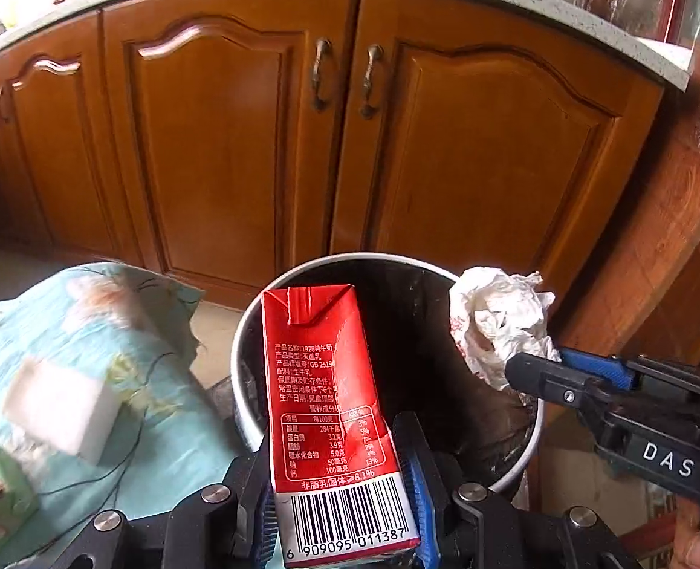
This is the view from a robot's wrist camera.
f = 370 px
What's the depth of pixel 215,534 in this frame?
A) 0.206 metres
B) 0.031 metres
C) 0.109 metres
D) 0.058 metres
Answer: D
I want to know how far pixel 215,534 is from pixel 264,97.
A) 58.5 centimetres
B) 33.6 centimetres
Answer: A
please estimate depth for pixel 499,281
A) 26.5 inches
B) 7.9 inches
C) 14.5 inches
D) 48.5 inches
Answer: B
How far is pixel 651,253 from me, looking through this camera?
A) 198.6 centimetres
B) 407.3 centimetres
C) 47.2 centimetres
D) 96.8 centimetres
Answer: C
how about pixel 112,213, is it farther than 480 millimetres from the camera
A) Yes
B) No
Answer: A
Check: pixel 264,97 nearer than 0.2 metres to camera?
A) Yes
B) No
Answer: B
